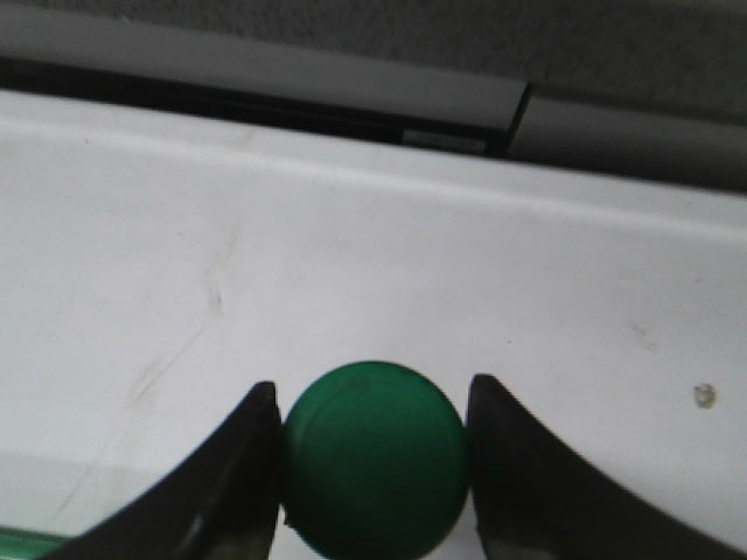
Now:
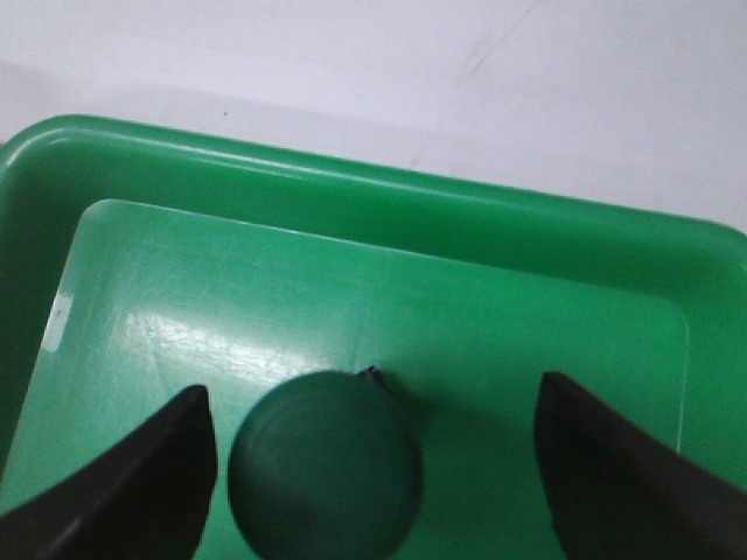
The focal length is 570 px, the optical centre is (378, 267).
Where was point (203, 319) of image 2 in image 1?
out of view
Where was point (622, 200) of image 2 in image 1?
hidden
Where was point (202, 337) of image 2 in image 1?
out of view
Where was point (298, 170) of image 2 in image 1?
out of view
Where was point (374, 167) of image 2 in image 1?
out of view
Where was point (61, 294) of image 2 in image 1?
out of view
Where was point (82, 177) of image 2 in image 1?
out of view
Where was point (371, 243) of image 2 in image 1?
out of view
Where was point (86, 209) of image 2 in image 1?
out of view
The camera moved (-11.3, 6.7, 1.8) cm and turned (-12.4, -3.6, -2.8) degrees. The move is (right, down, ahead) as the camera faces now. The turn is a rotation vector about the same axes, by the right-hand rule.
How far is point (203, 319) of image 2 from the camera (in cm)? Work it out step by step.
In image 1: out of view, so can't triangulate
Depth by eye ~ 18.5 cm
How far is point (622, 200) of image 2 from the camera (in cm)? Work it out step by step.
In image 1: hidden, so can't triangulate
Depth by eye ~ 18.8 cm
